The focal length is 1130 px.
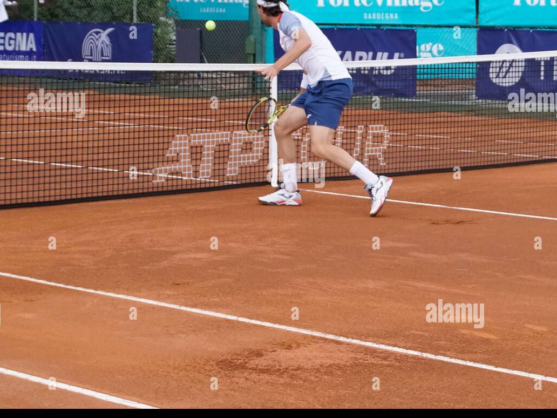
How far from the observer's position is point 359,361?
5.84 metres

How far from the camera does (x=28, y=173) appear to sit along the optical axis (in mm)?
12462

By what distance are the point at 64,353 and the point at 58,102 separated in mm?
15937

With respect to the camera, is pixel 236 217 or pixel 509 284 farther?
pixel 236 217

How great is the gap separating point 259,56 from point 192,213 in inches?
462

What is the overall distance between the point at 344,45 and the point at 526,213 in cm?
1273

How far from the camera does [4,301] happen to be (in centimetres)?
701

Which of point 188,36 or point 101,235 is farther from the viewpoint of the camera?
point 188,36

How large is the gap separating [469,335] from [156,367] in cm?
184

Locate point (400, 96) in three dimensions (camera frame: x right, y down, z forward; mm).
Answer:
(2266, -2086, 20903)

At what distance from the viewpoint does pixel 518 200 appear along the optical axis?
11012 millimetres

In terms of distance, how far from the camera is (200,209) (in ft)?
34.0

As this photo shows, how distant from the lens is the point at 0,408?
5.05m

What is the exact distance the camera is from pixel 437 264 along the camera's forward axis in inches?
321

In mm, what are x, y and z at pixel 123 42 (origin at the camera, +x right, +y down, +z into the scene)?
(-3387, -3623, 24695)

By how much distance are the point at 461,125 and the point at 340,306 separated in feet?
38.4

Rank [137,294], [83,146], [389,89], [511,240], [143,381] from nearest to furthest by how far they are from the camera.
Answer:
[143,381]
[137,294]
[511,240]
[83,146]
[389,89]

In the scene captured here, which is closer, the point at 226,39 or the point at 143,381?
the point at 143,381

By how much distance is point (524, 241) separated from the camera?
903 centimetres

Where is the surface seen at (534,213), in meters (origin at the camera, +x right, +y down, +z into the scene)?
(2.34, 0.04, 10.30)

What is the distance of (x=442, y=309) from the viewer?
22.6 feet

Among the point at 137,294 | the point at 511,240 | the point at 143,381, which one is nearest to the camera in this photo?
the point at 143,381

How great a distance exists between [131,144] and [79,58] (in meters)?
12.0
